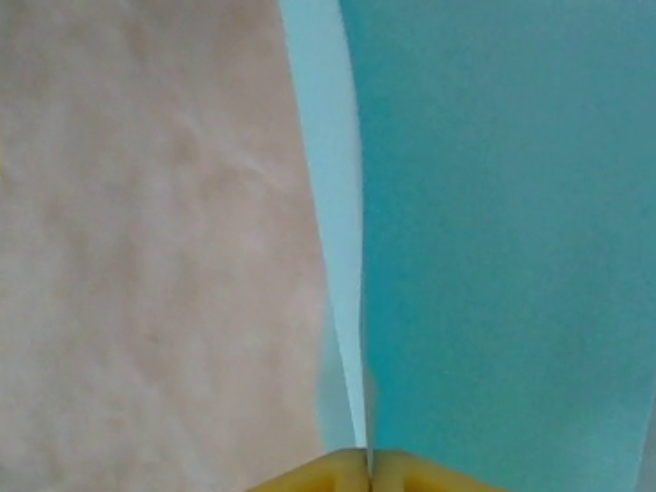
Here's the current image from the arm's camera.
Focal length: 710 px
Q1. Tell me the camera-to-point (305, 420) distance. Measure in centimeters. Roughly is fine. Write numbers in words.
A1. twenty centimetres

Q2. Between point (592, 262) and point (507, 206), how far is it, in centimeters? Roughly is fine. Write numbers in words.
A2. two centimetres

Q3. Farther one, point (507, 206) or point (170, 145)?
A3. point (170, 145)

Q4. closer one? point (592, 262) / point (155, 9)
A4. point (592, 262)

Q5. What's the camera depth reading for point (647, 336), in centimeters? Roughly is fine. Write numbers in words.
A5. twelve centimetres

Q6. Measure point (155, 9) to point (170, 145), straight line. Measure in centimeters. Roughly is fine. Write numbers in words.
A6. six centimetres

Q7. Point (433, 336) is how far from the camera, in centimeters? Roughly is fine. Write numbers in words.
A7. thirteen centimetres

